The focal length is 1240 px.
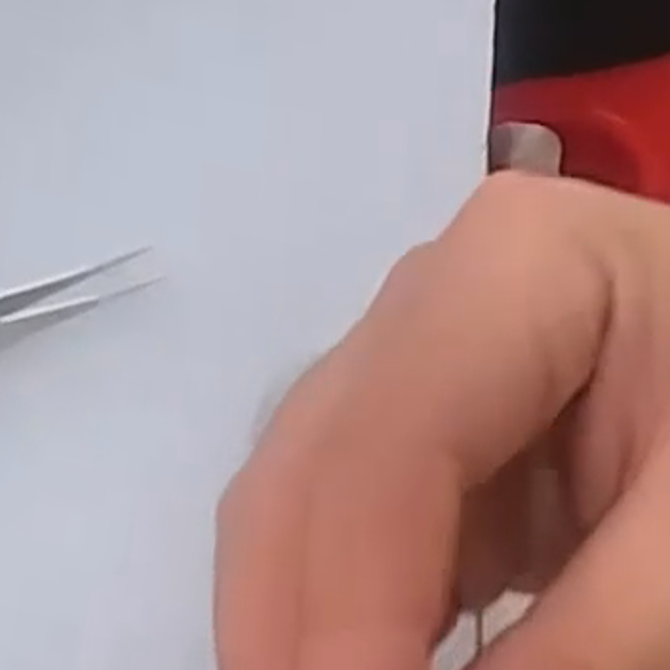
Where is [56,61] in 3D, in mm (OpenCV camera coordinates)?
(-138, -134, 597)

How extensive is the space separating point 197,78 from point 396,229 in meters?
0.159

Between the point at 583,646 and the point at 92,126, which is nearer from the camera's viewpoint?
the point at 583,646

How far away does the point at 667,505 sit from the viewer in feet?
0.533

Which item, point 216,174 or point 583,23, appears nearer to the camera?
point 216,174

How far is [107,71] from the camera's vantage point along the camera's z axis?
1.979 ft

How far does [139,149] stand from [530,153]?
2.547 ft

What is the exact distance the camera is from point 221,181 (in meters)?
0.667

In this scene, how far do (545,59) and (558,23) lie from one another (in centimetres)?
3.6

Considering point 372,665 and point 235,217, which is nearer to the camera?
point 372,665

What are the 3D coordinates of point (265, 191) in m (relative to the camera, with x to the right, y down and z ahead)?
(-0.038, -0.079, 0.675)

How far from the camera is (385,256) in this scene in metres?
0.718

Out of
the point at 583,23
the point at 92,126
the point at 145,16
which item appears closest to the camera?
the point at 145,16

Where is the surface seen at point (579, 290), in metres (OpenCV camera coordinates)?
(0.032, -0.006, 0.162)

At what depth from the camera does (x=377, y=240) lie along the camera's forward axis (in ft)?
2.340

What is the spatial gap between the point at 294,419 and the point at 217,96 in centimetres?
46.9

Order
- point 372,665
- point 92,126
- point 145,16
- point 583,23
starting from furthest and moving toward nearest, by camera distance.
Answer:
point 583,23, point 92,126, point 145,16, point 372,665

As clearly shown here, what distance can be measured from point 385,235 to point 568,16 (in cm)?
22.0

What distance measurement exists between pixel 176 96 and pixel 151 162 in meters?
0.051

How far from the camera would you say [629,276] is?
0.544 feet

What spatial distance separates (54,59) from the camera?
59.5cm

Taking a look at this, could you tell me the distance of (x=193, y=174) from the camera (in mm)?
665

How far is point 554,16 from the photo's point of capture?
2.631 ft
